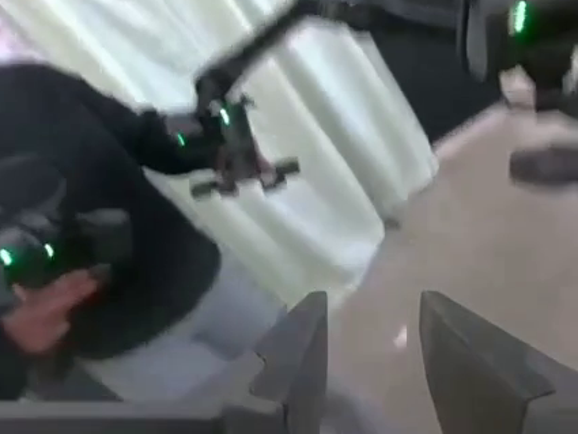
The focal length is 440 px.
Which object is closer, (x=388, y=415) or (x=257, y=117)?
(x=388, y=415)

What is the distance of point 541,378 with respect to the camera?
5.9 cm

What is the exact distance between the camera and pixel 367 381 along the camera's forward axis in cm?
151.7

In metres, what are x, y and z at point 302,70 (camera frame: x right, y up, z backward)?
(0.064, 0.629, -1.907)

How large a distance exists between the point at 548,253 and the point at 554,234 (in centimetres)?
9.6

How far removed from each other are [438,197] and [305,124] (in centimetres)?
76.3

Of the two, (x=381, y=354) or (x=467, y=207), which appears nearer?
(x=381, y=354)

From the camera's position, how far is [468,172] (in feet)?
6.932

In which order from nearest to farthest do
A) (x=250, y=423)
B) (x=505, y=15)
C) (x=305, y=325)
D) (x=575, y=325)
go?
(x=250, y=423) < (x=305, y=325) < (x=505, y=15) < (x=575, y=325)

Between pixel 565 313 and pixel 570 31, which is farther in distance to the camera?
pixel 565 313

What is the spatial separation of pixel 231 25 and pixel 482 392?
77.18 inches

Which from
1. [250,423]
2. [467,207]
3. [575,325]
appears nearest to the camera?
[250,423]

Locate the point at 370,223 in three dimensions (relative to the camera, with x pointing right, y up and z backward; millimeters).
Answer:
(394, -33, -2075)

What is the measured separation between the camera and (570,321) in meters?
1.194

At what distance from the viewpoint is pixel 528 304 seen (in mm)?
1332

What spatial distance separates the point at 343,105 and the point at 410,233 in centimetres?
66.8

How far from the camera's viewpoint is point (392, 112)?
2166 millimetres

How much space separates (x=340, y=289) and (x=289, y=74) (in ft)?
3.151

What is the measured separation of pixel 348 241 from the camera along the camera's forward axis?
6.550 ft

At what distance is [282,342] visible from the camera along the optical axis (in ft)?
0.251

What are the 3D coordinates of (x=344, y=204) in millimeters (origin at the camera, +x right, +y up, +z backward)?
(258, 55, -1987)

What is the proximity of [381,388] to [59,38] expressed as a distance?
1.590 m

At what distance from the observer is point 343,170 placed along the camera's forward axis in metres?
1.977
